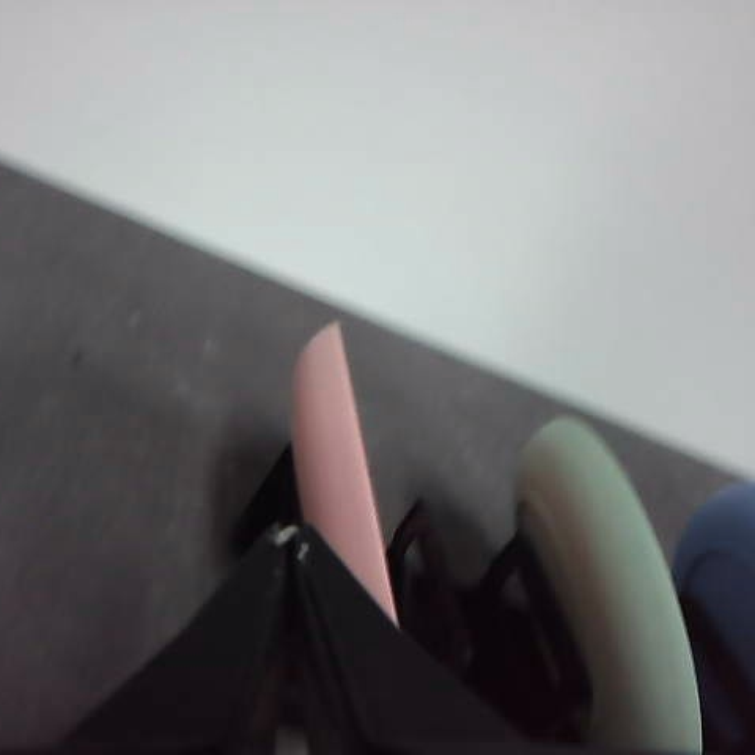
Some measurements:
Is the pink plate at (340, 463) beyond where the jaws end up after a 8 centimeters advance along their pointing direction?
Yes
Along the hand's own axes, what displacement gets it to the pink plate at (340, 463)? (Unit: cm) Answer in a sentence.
Go 1.8 centimeters right, 5.2 centimeters down and 13.4 centimeters forward.
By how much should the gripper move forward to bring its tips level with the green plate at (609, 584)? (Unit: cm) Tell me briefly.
About 15.8 centimeters.
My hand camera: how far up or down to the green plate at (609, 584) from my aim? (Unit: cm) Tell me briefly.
Around 12.4 centimeters down, I think.
